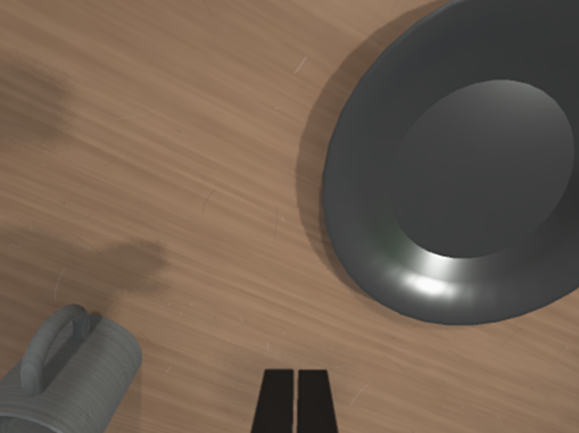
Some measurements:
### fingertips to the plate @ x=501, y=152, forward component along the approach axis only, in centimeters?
13.6 centimeters forward.

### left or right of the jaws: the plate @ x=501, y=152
Right, judging by the image.

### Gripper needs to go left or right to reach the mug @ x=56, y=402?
Left, I think.

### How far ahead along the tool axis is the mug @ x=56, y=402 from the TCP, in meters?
0.068 meters from the fingertips.

